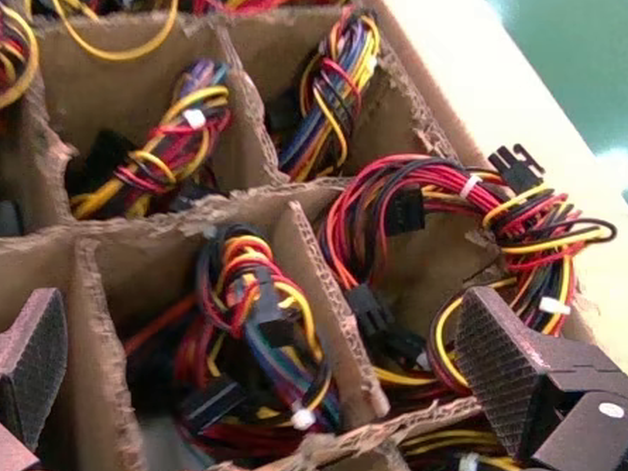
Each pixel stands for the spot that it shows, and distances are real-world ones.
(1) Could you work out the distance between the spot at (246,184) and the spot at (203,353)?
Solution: approximately 7.1 centimetres
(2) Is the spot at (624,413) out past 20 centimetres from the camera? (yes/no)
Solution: no
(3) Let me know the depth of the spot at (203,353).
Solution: approximately 23.1 centimetres
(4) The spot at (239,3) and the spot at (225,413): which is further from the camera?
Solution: the spot at (239,3)
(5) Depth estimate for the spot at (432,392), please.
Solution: approximately 24.2 centimetres
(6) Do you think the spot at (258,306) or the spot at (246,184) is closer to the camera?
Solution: the spot at (258,306)
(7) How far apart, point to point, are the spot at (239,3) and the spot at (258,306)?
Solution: approximately 16.8 centimetres
